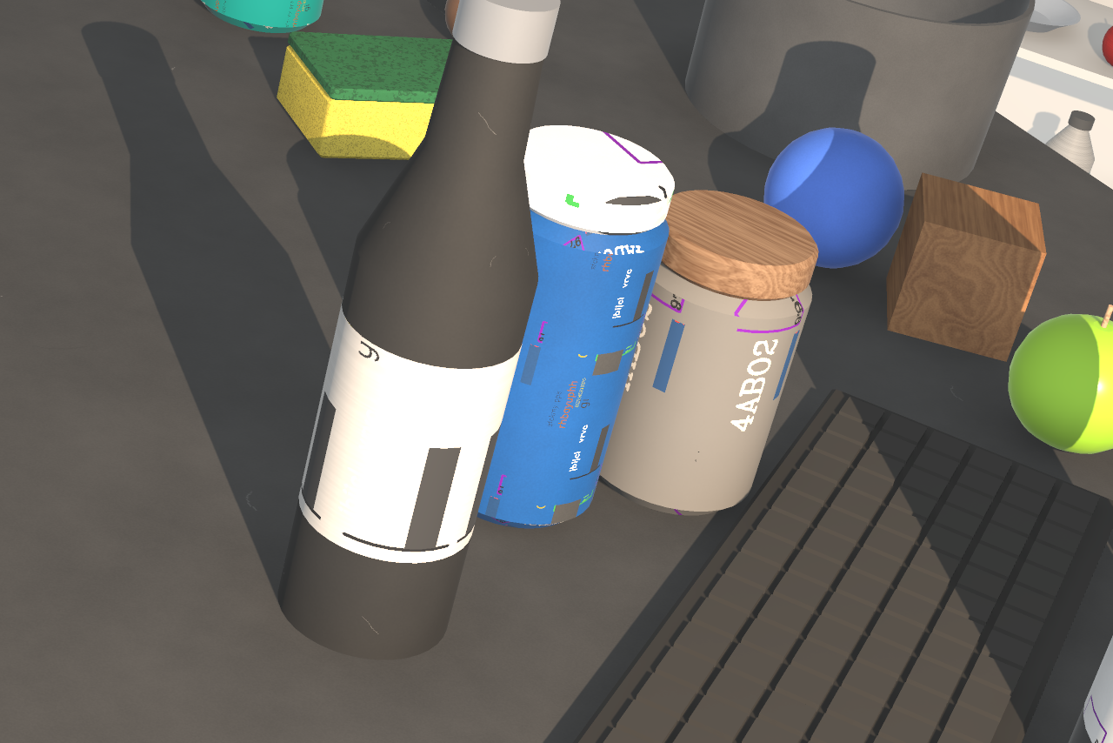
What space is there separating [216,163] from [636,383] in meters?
0.289

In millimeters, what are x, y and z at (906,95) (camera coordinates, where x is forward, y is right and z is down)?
(1283, 179, -141)

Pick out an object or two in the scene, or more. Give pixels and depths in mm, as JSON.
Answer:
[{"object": "jar", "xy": [576, 318], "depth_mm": 890}, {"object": "ball", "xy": [838, 193], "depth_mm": 1164}]

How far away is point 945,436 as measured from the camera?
1.048 metres

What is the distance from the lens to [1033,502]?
3.332ft

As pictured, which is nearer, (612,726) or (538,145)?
(612,726)

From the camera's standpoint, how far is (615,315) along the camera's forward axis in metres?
0.895

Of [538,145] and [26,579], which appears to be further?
[538,145]

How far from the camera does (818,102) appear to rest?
1.288 meters

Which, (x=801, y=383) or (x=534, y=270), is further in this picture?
(x=801, y=383)

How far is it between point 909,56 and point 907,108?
0.097 ft

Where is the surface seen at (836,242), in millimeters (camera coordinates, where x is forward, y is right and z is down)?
(1173, 131, -60)

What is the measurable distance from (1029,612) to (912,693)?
0.088m

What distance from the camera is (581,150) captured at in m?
0.901

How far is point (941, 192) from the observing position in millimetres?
1171

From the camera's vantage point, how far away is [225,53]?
1.261m

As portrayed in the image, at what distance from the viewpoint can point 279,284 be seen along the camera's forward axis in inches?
41.80

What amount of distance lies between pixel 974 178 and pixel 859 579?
47.3 centimetres
